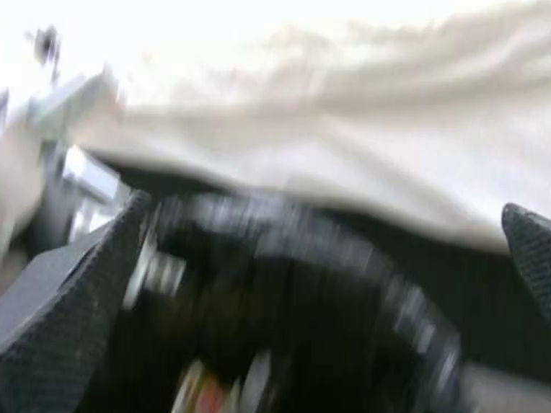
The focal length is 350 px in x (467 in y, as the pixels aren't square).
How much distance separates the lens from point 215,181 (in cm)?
38.7

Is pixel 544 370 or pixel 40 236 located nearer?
pixel 40 236

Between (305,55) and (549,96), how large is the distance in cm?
21.0

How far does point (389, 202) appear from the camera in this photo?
336mm

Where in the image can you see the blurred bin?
(298, 308)

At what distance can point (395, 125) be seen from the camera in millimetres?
317

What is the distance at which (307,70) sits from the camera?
1.027 ft

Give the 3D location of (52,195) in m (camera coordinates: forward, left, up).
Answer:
(0.188, 0.116, 0.004)

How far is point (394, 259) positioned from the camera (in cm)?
36.9

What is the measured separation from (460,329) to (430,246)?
84 mm

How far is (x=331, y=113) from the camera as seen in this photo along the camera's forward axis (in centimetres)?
32.7

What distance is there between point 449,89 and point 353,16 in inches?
3.74

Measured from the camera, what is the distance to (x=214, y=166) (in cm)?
37.6

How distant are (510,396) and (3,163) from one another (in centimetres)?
45.8

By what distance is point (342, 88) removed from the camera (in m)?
0.31

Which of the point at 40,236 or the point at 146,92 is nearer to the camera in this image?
the point at 40,236

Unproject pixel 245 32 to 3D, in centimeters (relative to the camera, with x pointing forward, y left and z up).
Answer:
(31.8, 2.7, 11.8)
